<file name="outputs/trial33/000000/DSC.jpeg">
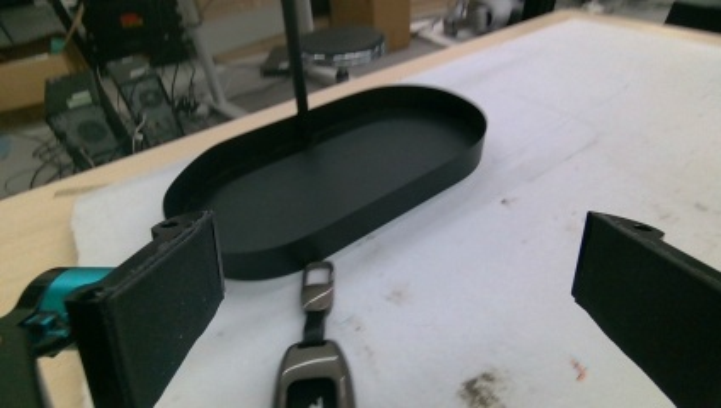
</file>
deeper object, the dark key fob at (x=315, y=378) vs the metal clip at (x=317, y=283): the metal clip
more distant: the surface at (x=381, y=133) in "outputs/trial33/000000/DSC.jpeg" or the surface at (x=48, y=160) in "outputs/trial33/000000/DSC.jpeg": the surface at (x=48, y=160) in "outputs/trial33/000000/DSC.jpeg"
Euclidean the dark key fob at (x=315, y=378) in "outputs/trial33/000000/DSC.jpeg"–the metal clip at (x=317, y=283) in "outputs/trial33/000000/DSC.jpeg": 7.2 centimetres
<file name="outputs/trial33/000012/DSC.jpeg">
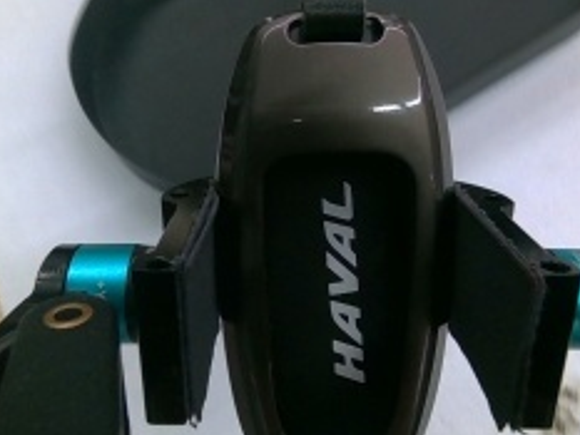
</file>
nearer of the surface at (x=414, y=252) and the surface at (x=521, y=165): the surface at (x=414, y=252)
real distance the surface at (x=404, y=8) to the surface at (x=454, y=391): 18.8 centimetres
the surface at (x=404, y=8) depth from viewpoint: 27.9 centimetres
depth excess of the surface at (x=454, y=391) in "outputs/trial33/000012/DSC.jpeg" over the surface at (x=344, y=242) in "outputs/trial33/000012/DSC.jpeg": 14.1 centimetres
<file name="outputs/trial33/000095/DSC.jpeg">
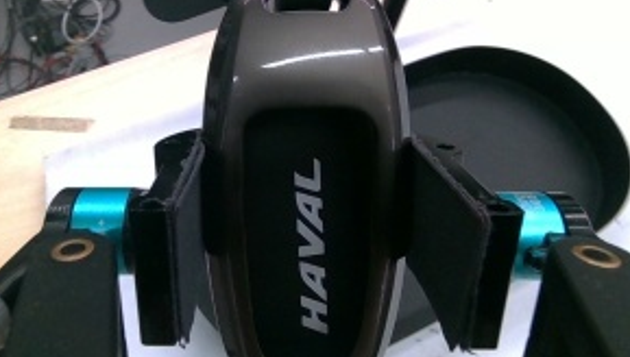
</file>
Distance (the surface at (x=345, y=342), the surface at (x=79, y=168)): 28.7 centimetres
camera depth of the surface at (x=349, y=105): 8.0 centimetres
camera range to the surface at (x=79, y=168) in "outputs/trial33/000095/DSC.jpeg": 31.8 centimetres
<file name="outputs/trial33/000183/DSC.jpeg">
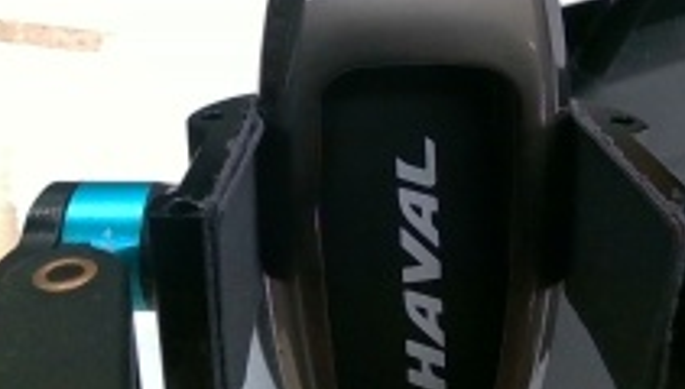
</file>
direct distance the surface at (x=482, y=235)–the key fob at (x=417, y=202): 0.9 centimetres
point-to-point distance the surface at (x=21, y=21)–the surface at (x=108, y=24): 4.0 centimetres
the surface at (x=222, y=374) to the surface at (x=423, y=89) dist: 3.8 centimetres
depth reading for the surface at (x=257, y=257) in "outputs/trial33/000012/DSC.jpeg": 8.2 centimetres
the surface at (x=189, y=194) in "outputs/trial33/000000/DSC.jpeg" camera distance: 31.7 centimetres
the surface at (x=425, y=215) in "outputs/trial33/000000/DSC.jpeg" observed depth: 29.8 centimetres
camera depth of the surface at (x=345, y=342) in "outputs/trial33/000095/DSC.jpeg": 9.0 centimetres
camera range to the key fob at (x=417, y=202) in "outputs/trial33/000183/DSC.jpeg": 8.3 centimetres
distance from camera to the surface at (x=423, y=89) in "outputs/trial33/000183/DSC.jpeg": 8.0 centimetres
